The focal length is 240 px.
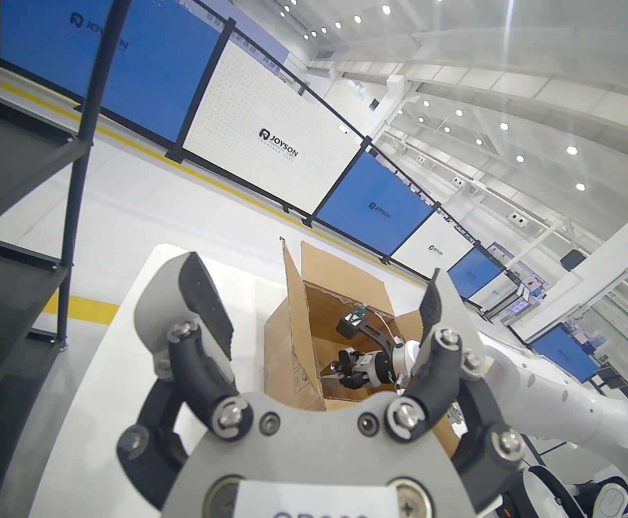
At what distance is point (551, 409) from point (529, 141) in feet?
22.981

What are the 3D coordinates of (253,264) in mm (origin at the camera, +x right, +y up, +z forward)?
(-480, -34, 1714)

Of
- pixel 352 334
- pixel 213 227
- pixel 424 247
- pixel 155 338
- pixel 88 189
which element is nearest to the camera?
pixel 155 338

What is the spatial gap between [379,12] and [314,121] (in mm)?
5313

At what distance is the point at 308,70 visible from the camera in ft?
19.665

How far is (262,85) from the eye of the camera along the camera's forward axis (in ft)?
6.156

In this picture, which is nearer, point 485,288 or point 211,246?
point 211,246

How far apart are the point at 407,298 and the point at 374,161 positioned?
1.792m

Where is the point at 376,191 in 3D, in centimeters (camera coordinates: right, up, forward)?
(68.8, 81.5, 280.4)

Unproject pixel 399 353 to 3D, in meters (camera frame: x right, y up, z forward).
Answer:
(0.137, -0.161, 0.398)

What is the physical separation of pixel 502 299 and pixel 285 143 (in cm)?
571.5

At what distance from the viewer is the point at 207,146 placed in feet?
6.758

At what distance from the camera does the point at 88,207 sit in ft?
3.889

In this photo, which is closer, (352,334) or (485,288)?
(352,334)

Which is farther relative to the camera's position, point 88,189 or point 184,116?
point 184,116

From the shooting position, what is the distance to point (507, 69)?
4180 millimetres

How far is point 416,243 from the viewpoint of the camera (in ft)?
11.589

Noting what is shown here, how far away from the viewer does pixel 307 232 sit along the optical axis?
104.90 inches

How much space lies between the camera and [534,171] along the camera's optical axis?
5.454 m

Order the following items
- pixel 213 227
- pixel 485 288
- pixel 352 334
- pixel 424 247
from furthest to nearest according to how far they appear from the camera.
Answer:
1. pixel 485 288
2. pixel 424 247
3. pixel 213 227
4. pixel 352 334

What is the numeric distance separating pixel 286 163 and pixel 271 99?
56.0 centimetres

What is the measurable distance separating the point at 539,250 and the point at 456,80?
445.8 centimetres

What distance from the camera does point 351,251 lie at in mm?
3106
